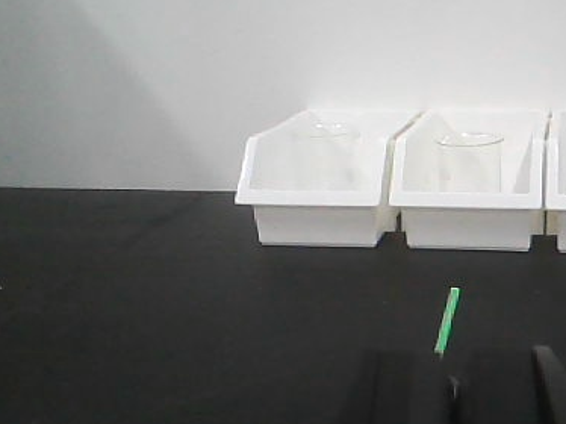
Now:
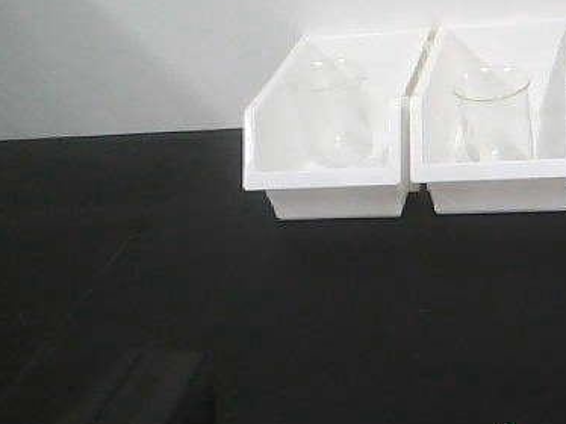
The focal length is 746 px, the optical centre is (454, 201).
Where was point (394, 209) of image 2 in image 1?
[369, 239]
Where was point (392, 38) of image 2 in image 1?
[386, 115]
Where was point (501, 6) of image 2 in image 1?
[484, 96]
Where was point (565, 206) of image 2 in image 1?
[526, 247]
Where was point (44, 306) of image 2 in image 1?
[26, 285]
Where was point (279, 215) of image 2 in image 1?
[262, 240]
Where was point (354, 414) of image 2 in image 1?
[309, 361]
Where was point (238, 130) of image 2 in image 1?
[234, 192]
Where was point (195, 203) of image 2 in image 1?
[185, 231]
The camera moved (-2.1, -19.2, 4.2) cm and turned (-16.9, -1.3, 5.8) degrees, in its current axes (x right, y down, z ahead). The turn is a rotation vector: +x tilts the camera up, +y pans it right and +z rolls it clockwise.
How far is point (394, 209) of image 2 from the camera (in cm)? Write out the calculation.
Same point in image 1: (369, 239)
Lens distortion: small
Without the rotation = (369, 239) rotated by (16.9, 1.3, -5.8) degrees = (377, 24)
Parallax in y = 24 - 209 = -185 px
Pixels from centre = 24 - 201 = -177 px
Depth = (focal length * move down - pixels from centre * move ahead) / parallax = (746 * (-19.2) - (-177) * 4.2) / (-185) = (-14323.2 - (-743.4)) / (-185) = -13579.8 / (-185) = 73.4 cm
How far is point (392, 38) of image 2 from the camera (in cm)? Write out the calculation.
Same point in image 1: (386, 115)
Lens distortion: small
Without the rotation = (386, 115) rotated by (16.9, 1.3, -5.8) degrees = (378, -115)
Parallax in y = -115 - 38 = -153 px
Pixels from centre = -115 - 201 = -316 px
Depth = (focal length * move down - pixels from centre * move ahead) / parallax = (746 * (-19.2) - (-316) * 4.2) / (-153) = (-14323.2 - (-1327.2)) / (-153) = -12996 / (-153) = 84.9 cm
